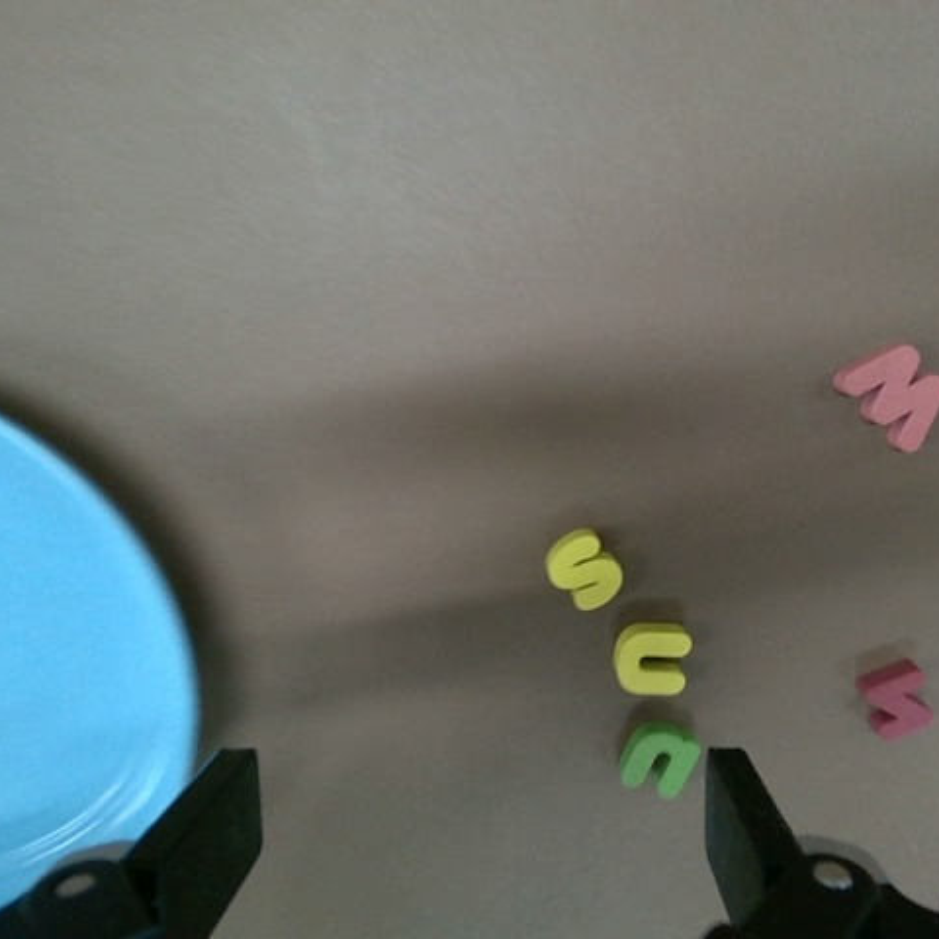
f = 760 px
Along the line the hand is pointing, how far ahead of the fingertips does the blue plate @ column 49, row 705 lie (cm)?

Close to 7 centimeters.

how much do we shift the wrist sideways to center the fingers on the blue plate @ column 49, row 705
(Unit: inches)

Estimate: 6 inches left.

